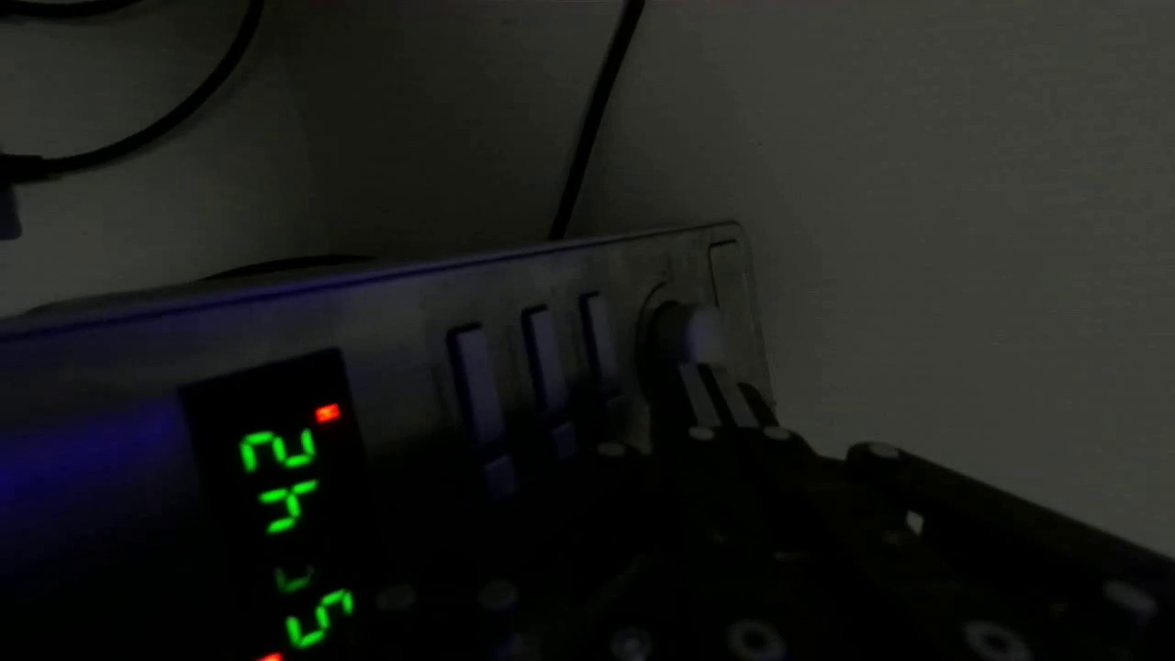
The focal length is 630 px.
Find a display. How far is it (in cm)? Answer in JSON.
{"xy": [271, 414], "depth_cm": 9.7}
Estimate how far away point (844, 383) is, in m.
0.25
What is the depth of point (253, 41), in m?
0.41
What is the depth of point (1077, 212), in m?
0.20
